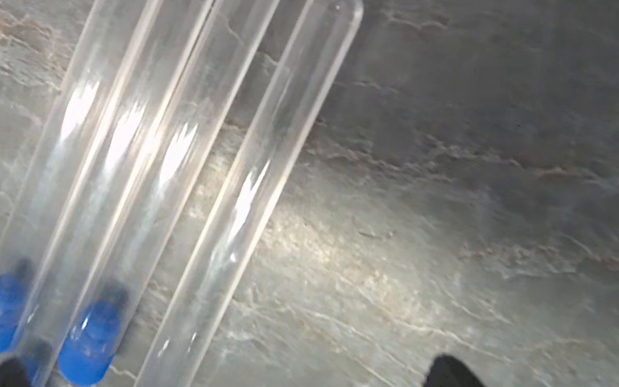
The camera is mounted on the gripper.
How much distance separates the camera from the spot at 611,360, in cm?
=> Around 15.5 centimetres.
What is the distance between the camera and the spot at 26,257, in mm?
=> Around 166 millimetres.
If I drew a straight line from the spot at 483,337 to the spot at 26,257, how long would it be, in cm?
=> Around 13.3 centimetres.
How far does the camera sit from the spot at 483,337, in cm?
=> Around 15.7 centimetres.
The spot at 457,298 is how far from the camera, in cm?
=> Around 15.4 centimetres.
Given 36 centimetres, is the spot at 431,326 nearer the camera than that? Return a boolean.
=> True
